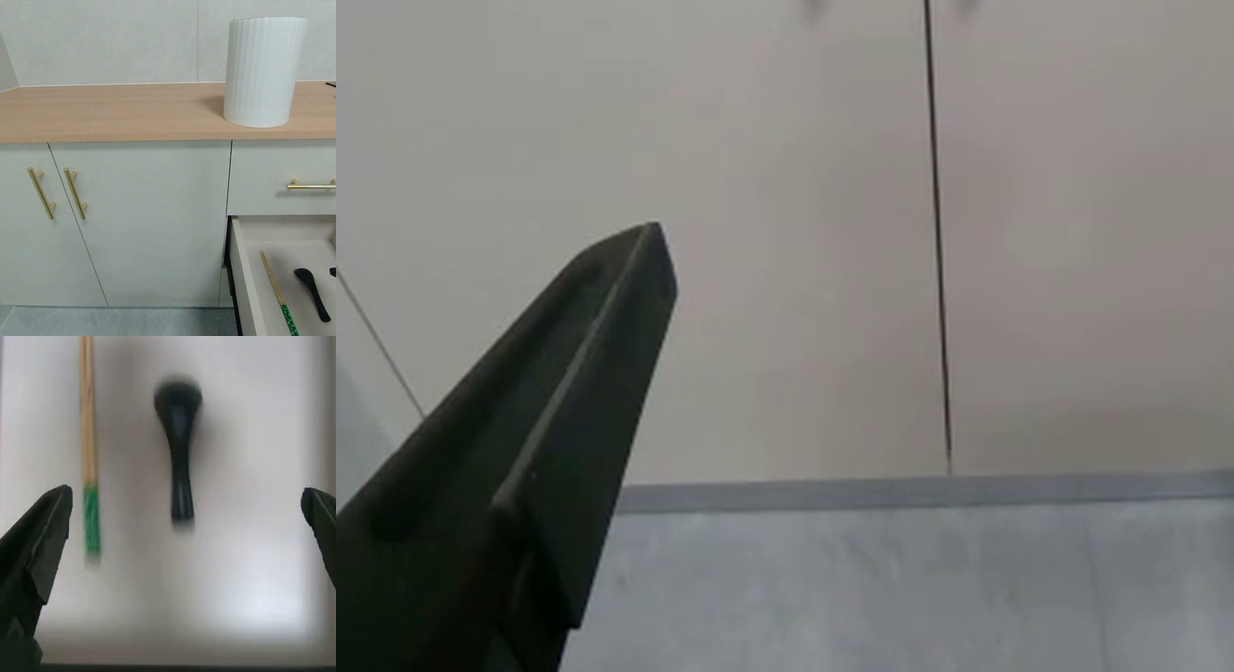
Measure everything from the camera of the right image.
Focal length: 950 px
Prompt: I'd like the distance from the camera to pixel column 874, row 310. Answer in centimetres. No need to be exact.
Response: Approx. 68 cm

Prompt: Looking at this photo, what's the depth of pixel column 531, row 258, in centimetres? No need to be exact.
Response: Approx. 68 cm

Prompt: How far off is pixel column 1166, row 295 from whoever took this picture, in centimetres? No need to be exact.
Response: Approx. 63 cm

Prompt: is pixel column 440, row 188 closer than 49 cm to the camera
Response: No

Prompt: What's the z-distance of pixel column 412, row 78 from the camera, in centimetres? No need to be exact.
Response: Approx. 59 cm

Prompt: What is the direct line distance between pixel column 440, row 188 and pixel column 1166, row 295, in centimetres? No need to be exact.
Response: Approx. 49 cm

